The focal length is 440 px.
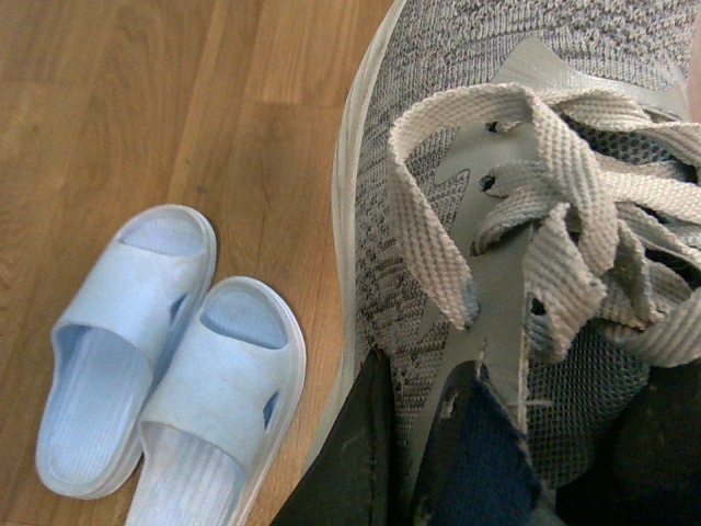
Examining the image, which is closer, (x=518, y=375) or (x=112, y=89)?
(x=518, y=375)

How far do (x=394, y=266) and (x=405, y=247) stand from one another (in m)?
0.022

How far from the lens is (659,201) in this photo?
71 millimetres

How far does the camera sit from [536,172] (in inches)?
2.87

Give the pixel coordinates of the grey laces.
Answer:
(548, 176)

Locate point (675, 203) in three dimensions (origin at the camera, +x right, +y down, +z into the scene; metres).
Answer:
(0.054, -0.011, 0.071)

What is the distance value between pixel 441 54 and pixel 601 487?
0.319 ft

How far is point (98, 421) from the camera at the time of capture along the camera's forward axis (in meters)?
0.331

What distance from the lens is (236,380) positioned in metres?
0.312

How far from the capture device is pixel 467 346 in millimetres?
70

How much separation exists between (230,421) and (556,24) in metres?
0.289

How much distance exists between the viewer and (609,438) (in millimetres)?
71

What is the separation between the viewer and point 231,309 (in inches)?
14.10

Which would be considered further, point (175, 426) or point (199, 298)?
point (199, 298)

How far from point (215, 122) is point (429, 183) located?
1.288 feet

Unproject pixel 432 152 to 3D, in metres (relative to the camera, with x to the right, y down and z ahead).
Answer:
(0.018, -0.026, 0.097)

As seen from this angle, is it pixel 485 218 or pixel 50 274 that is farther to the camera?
pixel 50 274

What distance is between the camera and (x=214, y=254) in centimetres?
38.6
